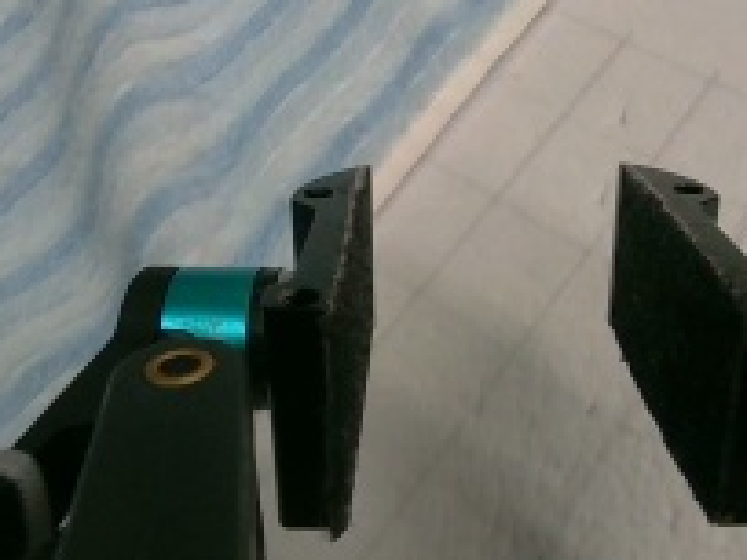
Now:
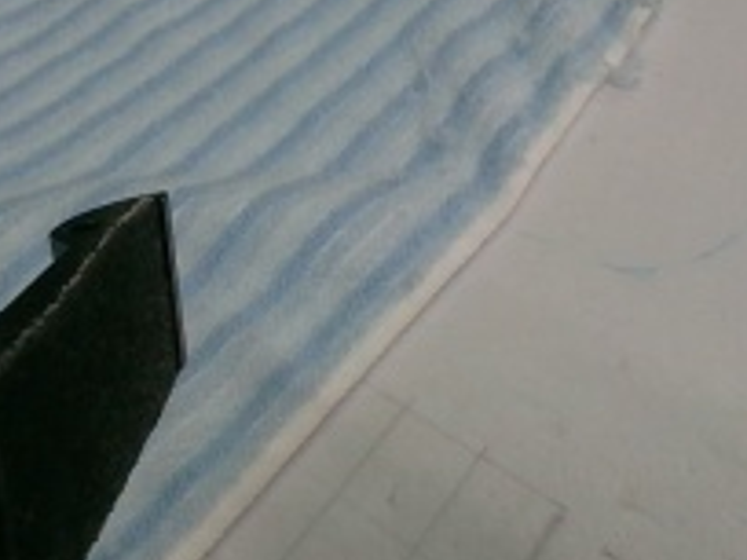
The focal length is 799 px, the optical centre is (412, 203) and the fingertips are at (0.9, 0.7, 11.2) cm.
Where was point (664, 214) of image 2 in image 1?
out of view
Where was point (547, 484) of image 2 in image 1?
out of view
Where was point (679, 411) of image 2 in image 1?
out of view
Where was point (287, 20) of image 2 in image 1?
out of view
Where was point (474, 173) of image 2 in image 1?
out of view
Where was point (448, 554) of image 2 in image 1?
[691, 163]
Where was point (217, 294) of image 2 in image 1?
out of view
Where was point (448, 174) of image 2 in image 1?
out of view
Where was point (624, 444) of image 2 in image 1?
out of view
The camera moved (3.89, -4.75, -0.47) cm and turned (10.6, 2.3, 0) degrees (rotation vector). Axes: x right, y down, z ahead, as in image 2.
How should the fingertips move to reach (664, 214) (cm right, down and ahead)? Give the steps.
In image 1: out of view, so can't triangulate
Depth by eye ≈ 21.3 cm
Right of the camera = (x - centre x) · depth / focal length = (664 - 412) · 21.3 / 799 = 6.7 cm
Down from the camera = (y - centre y) · depth / focal length = (214 - 203) · 21.3 / 799 = 0.3 cm
Offset = (right, down, depth) - fingertips = (6.7, 0.3, 21.3) - (0.9, 0.7, 11.2) = (5.8, -0.4, 10.1) cm
Is that point where the fingertips would close? no
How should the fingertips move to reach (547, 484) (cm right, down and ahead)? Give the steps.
In image 1: out of view, so can't triangulate
Depth by eye ≈ 16.2 cm
Right of the camera = (x - centre x) · depth / focal length = (547 - 412) · 16.2 / 799 = 2.7 cm
Down from the camera = (y - centre y) · depth / focal length = (484 - 203) · 16.2 / 799 = 5.7 cm
Offset = (right, down, depth) - fingertips = (2.7, 5.7, 16.2) - (0.9, 0.7, 11.2) = (1.8, 5.0, 5.0) cm
Is that point where the fingertips would close? no
